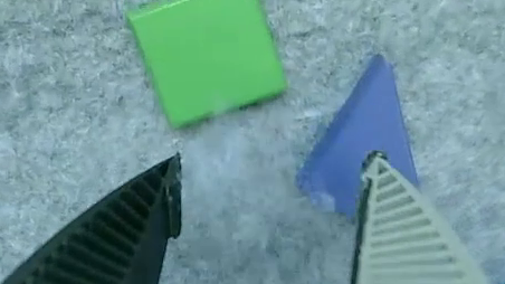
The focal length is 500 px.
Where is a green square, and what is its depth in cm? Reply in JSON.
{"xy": [211, 59], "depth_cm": 13.9}
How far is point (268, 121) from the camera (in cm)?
15.3
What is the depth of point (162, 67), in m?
0.140
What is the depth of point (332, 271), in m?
0.169
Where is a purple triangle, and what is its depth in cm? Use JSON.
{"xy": [368, 124], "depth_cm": 14.2}
